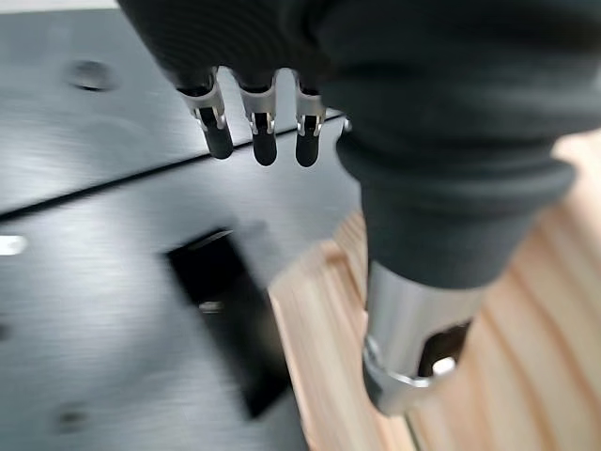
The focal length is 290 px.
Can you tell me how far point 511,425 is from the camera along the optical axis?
66 mm

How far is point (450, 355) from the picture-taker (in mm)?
67

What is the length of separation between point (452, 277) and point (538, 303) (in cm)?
2.4

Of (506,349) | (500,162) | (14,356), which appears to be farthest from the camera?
(14,356)

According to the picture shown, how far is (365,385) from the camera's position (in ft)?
0.256

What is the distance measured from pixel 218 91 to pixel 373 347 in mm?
128

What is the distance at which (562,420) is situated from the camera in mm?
59

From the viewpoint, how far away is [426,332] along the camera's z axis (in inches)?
2.67

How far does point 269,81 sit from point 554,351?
0.472ft

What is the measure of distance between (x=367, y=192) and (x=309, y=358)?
9.0cm

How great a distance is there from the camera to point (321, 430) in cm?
12.4

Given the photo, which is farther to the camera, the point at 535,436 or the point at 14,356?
the point at 14,356

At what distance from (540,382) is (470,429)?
0.022m

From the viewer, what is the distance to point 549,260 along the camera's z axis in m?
0.058

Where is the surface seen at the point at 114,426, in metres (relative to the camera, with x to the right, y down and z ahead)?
(-0.085, 0.081, 0.130)

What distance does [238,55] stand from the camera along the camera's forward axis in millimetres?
77

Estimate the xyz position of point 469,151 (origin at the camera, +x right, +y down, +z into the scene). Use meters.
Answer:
(0.025, -0.014, 0.046)

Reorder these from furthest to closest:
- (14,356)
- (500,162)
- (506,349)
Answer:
(14,356), (506,349), (500,162)

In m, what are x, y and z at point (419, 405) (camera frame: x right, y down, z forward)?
(0.031, 0.045, 0.082)

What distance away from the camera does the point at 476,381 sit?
0.071m

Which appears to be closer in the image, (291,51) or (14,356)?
(291,51)
